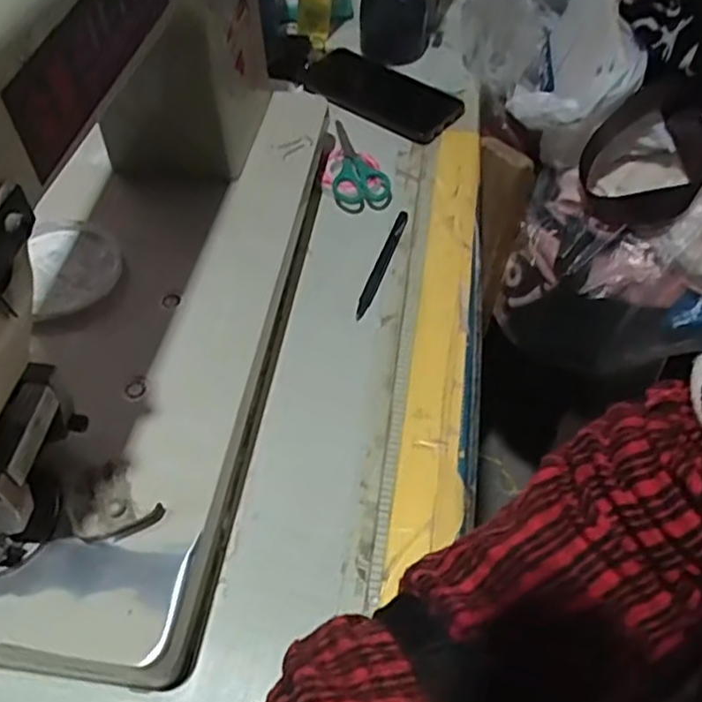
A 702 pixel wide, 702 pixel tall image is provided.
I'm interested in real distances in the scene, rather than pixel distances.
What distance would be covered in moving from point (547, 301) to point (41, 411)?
20.99 inches

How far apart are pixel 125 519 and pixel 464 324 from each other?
0.940 ft

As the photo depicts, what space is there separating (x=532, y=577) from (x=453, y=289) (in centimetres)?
30.4

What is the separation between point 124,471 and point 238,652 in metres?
0.125

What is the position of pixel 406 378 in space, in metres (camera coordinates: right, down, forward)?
(0.042, 0.021, 0.511)

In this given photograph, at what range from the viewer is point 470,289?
556 millimetres

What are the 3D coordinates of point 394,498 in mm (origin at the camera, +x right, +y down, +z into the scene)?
(29, 98, 448)

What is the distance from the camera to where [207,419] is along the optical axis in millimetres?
430

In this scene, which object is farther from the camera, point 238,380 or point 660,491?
point 238,380

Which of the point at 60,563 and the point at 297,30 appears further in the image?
the point at 297,30

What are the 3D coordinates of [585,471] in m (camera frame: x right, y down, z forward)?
(0.109, 0.056, 0.314)

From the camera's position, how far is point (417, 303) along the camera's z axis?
1.816ft

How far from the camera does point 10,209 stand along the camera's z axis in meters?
0.269

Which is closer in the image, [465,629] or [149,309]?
[465,629]

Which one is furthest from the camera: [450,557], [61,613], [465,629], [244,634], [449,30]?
[449,30]

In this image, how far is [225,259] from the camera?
498 mm

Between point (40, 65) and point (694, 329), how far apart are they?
657 millimetres

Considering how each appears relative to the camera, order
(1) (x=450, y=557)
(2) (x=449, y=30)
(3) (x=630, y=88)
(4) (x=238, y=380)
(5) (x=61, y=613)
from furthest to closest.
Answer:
(2) (x=449, y=30) → (3) (x=630, y=88) → (4) (x=238, y=380) → (5) (x=61, y=613) → (1) (x=450, y=557)

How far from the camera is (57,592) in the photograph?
36.0cm

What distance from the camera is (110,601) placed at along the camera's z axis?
35.7cm

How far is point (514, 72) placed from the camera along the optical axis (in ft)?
2.562

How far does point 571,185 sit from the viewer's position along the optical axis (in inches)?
28.93

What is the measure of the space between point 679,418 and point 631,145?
1.583 feet
